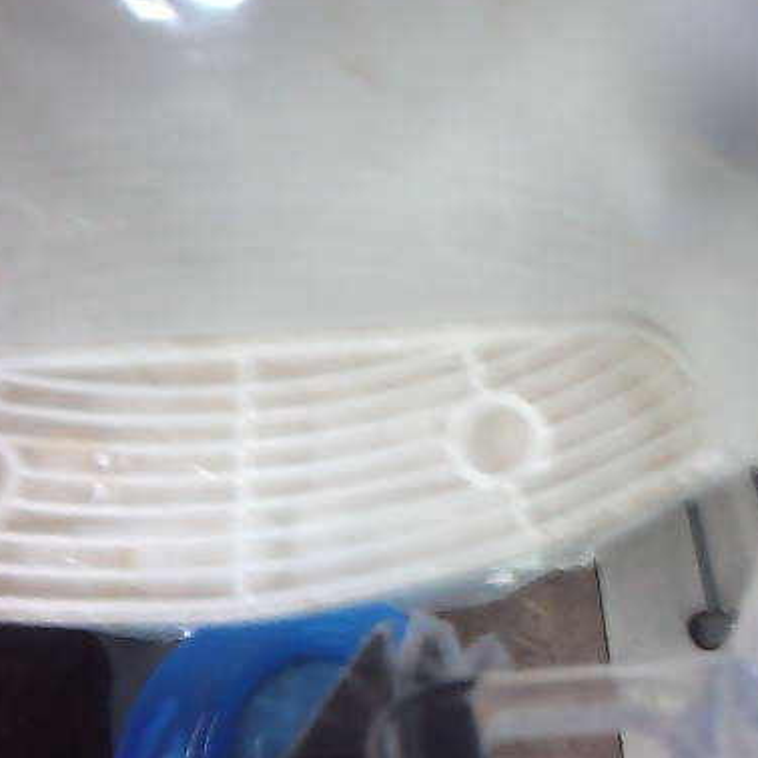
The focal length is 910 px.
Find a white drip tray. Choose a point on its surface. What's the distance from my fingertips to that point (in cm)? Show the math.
Where the fingertips would meet: at (394, 662), depth ≈ 9.5 cm
White drip tray: at (233, 480), depth ≈ 21.2 cm
Ahead = object depth - fingertip depth = 21.2 - 9.5 = 11.7 cm
Right of the fingertips ≈ -4.9 cm
Down from the fingertips ≈ 0.5 cm
Distance = √(ahead² + right² + down²) = √(11.7² + (-4.9)² + 0.5²) = 12.7 cm
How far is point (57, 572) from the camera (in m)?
0.20
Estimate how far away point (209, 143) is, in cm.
13.9
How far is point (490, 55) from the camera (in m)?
0.12
